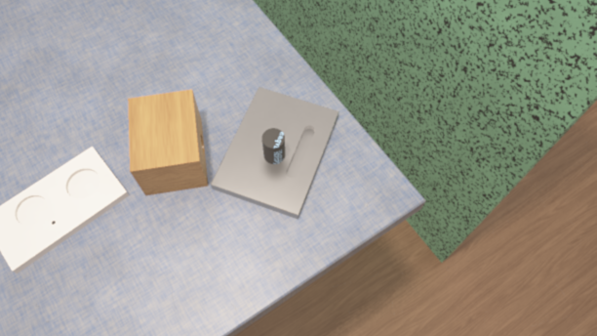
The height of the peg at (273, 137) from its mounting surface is 4.0 cm.
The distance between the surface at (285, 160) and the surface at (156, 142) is 15.1 cm.
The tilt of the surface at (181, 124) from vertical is 90 deg.
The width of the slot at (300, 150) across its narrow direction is 1.4 cm.
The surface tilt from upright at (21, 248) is 90 deg.
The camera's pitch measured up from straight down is 27 deg.
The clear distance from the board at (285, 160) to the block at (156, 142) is 0.6 cm.
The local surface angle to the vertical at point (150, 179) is 0 deg.
